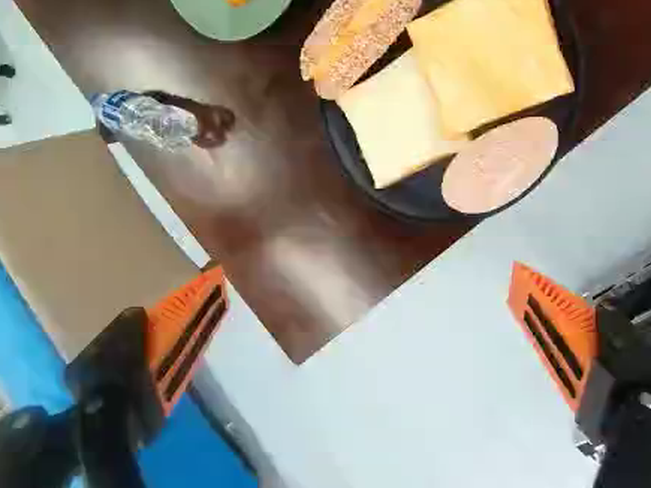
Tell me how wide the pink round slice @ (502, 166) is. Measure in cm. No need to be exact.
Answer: about 6 cm
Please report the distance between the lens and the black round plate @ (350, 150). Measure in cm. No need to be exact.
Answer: about 41 cm
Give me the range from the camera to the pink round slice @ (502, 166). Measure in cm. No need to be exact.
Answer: about 30 cm
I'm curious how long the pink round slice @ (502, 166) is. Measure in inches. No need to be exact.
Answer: about 4 in
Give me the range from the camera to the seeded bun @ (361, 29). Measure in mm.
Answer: about 316 mm
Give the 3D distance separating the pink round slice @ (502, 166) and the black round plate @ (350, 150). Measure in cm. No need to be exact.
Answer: about 17 cm
